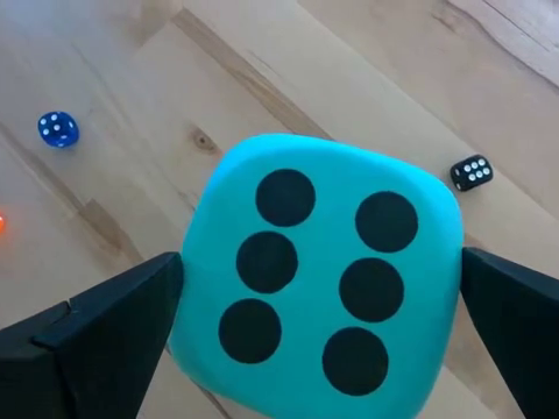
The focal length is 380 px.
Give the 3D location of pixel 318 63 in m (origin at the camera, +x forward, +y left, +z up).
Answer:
(0.202, -0.021, 0.078)

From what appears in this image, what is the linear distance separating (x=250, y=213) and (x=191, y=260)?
2.2 centimetres

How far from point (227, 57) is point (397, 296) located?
16.1 cm

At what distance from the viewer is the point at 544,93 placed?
18.7 cm

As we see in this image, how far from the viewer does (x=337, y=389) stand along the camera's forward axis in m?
0.102

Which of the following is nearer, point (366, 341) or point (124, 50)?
point (366, 341)

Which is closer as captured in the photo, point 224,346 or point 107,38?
point 224,346

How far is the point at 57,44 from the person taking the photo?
0.219m

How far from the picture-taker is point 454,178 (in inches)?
7.05

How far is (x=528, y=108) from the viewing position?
187mm

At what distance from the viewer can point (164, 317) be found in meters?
0.096

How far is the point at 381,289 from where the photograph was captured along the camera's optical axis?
10.5cm

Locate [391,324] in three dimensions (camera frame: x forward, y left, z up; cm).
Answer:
(10.3, -3.1, -3.2)

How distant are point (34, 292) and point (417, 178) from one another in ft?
0.629

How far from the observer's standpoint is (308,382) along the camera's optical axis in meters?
0.103

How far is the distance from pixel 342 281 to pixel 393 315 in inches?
0.65

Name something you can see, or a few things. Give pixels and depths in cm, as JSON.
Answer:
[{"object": "teal die", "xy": [196, 292], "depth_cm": 11.0}]

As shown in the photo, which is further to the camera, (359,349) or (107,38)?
(107,38)
